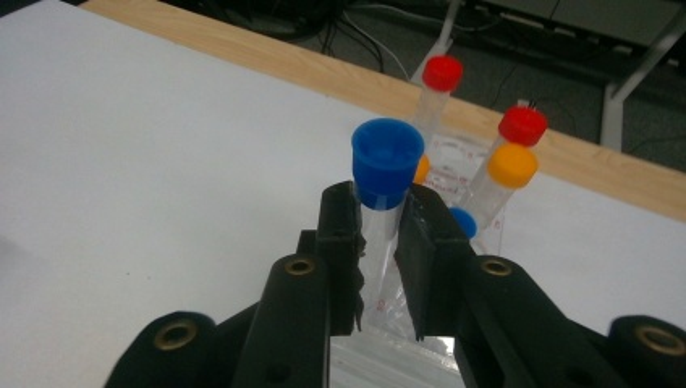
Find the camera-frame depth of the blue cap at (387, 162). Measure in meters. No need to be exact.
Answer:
0.07 m
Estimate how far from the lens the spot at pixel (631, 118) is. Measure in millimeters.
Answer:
1418 mm
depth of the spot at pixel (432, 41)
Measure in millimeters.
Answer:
1681 mm
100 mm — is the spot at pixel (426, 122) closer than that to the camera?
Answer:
no
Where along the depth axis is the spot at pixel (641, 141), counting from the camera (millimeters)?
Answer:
1334 mm
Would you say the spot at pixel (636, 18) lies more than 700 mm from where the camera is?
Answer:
yes
